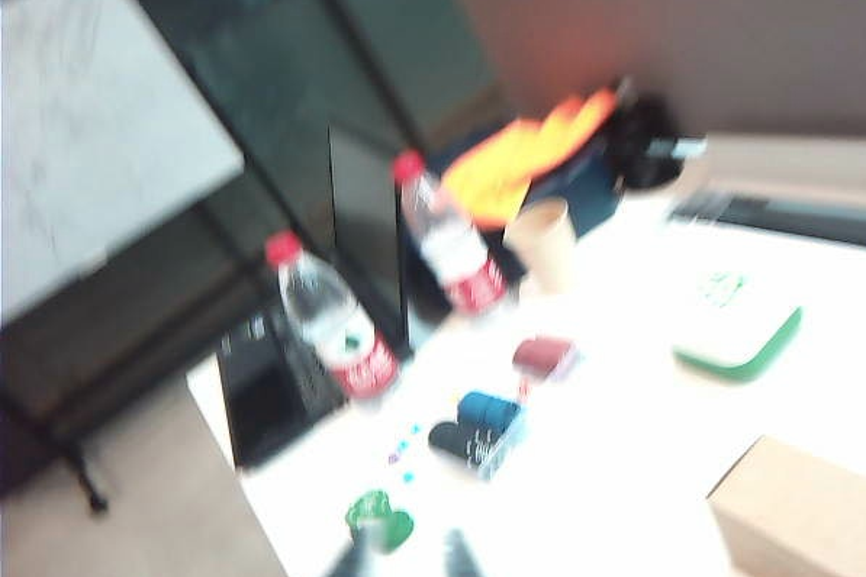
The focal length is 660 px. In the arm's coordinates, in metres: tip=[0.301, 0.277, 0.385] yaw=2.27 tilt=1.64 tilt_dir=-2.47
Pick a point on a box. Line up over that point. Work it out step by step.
Box: at (830, 538)
Going straight down, the gripper lands: below the image
Offset right in the image ≈ 0.087 m
Offset up in the image ≈ 0.180 m
Image right, in the arm's axes = (cos(yaw), sin(yaw)) = (cos(2.27), sin(2.27)) = (-0.644, 0.765)
Image up, in the arm's axes = (-sin(yaw), cos(yaw)) = (-0.765, -0.644)
Move = offset right × image right + offset up × image up = 0.087 × (-0.644, 0.765) + 0.180 × (-0.765, -0.644) = (-0.194, -0.049) m
New position = tip + move = (0.301, 0.277) + (-0.194, -0.049) = (0.107, 0.228) m
Length of the move = √((-0.194)² + (-0.049)²) = 0.200 m
Lined up to begin with (within 0.02 m)? 0.200 ≥ 0.02, so no
